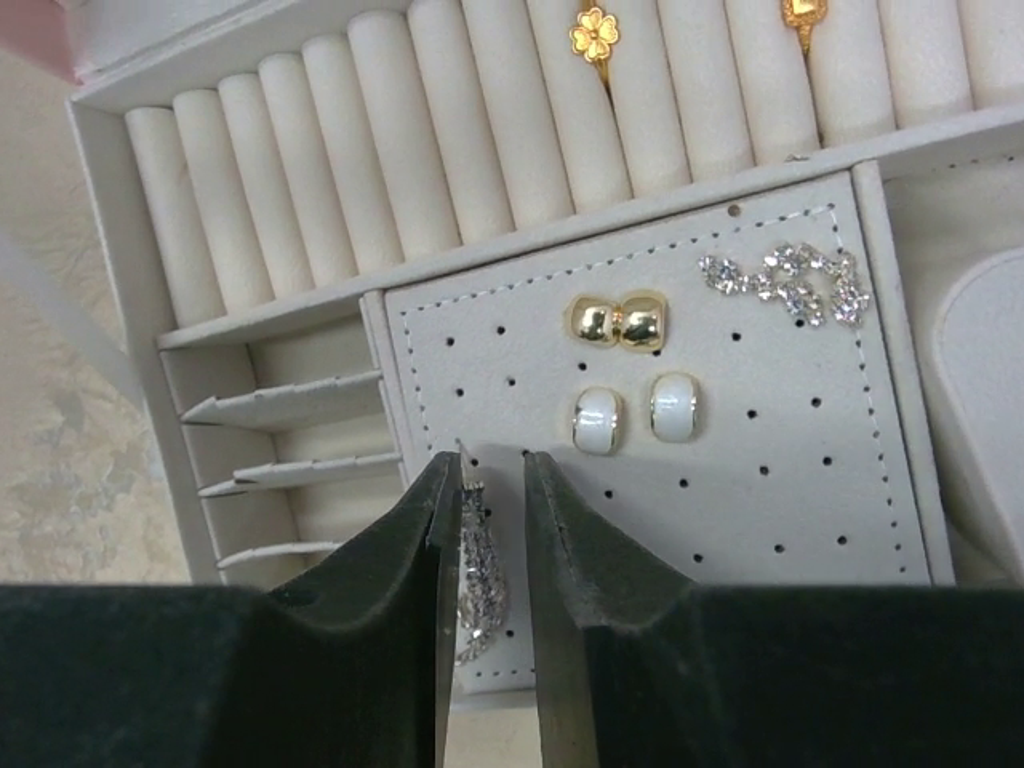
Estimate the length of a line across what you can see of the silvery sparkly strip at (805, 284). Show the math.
Real span ≈ 3.3 cm
Edge pixels: (699, 262), (871, 298)
Span in pixels = √((871 − 699)² + (298 − 262)²) = 176 px
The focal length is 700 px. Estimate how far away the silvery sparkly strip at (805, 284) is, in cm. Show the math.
Depth = focal length × real span ÷ span in pixels = 700 × 3.3 ÷ 176 = 13.1 cm
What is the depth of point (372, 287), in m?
0.161
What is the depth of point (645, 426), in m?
0.148
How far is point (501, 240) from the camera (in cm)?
15.0
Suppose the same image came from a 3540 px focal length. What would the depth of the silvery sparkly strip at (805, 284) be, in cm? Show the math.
Depth = focal length × real span ÷ span in pixels = 3540 × 3.3 ÷ 176 = 66.4 cm
